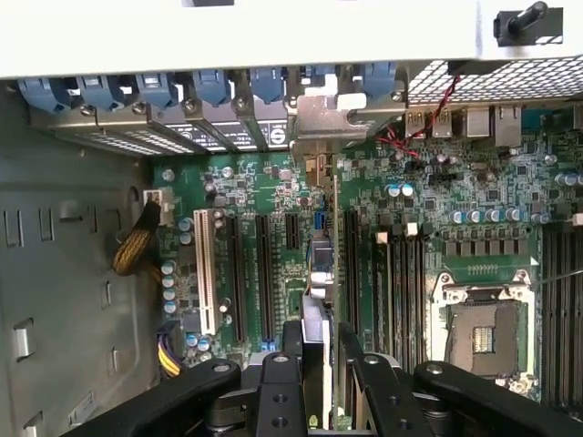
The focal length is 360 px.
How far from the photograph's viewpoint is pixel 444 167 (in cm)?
25.0

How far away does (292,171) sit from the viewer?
25.1cm

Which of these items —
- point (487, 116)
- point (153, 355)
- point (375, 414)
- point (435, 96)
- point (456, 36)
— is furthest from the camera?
point (153, 355)

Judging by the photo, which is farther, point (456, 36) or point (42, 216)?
point (42, 216)

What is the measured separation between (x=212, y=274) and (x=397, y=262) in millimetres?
130

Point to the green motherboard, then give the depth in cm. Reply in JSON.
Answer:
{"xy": [246, 187], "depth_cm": 25.2}

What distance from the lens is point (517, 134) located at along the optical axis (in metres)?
0.22

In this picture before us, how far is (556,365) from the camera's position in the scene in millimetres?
261

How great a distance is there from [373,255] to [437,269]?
0.05 metres

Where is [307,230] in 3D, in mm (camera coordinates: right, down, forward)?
(12, 6, 253)

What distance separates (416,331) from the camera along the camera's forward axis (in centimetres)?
25.6

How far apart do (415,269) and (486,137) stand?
9.8cm

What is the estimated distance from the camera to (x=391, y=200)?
0.25m

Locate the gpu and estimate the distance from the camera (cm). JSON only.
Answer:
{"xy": [319, 264], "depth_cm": 14.6}

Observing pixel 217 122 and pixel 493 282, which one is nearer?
pixel 217 122

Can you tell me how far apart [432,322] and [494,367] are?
5.8 centimetres

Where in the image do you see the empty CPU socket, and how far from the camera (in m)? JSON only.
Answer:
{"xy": [481, 328], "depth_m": 0.258}

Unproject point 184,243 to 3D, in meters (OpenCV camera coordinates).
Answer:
(-0.073, 0.014, 0.247)

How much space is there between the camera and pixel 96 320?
18.4 cm

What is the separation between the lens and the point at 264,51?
0.10 m
